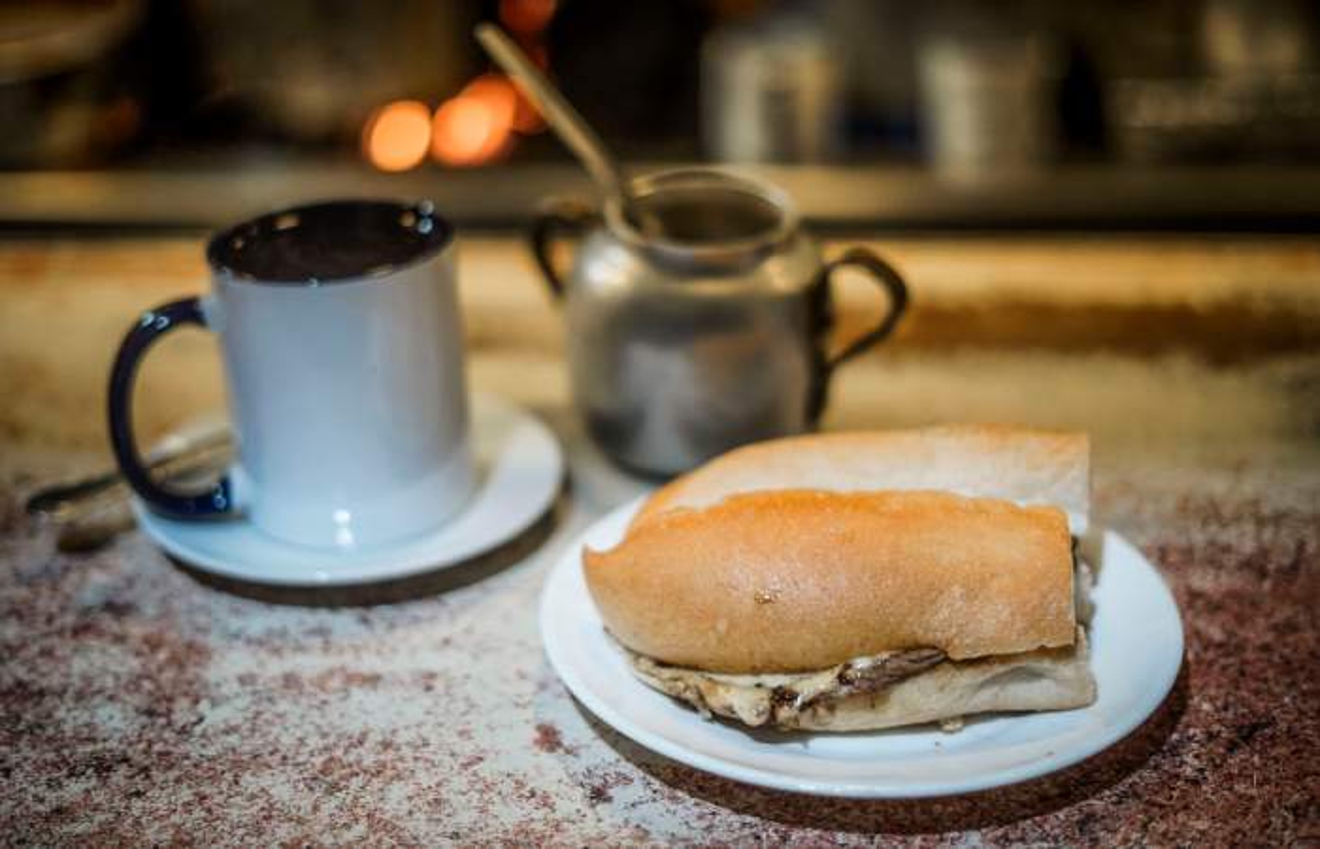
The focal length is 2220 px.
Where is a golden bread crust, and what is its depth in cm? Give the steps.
Pixel: (836, 578)
Edges: (591, 589), (1070, 570)
Apparent span = √((1070 - 591)² + (589 - 570)²) = 479 px
Real span ≈ 13.3 cm
Depth = focal length · real span / apparent span = 2220 · 13.3 / 479 = 61.6 cm
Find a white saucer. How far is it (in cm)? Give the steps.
Pixel: (881, 755)
Edges: (576, 693), (1170, 687)
Apparent span = √((1170 - 576)² + (693 - 687)²) = 594 px
Real span ≈ 16.3 cm
Depth = focal length · real span / apparent span = 2220 · 16.3 / 594 = 60.9 cm
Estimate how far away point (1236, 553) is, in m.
0.715
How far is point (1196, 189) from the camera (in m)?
0.978
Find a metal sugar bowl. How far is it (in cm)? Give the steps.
Pixel: (698, 316)
Edges: (566, 312), (894, 323)
Apparent span = √((894 - 566)² + (323 - 312)²) = 328 px
Real span ≈ 10.9 cm
Depth = focal length · real span / apparent span = 2220 · 10.9 / 328 = 73.8 cm
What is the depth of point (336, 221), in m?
0.710
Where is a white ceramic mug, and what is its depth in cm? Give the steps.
Pixel: (325, 374)
Edges: (298, 540), (355, 200)
Apparent span = √((355 - 298)² + (540 - 200)²) = 345 px
Real span ≈ 10.8 cm
Depth = focal length · real span / apparent span = 2220 · 10.8 / 345 = 69.5 cm
